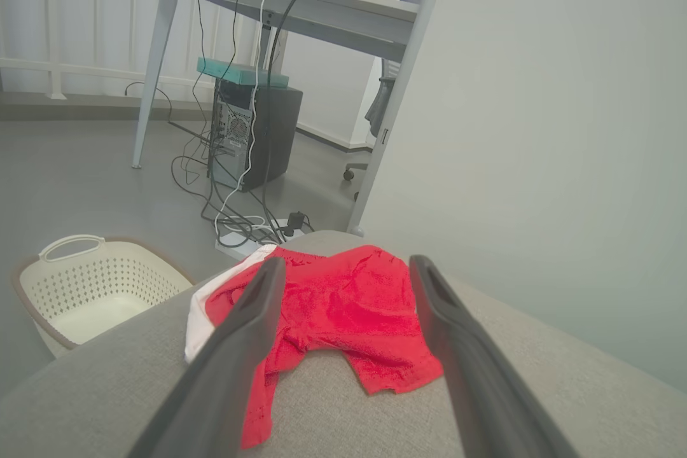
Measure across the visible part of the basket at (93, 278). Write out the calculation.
Real size: about 24.7 cm
Edge pixels: (28, 313), (149, 249)
Size in the image = sqrt((149 - 28)^2 + (313 - 249)^2) = 137 px
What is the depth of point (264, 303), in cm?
8.1
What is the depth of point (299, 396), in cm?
22.9
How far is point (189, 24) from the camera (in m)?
2.111
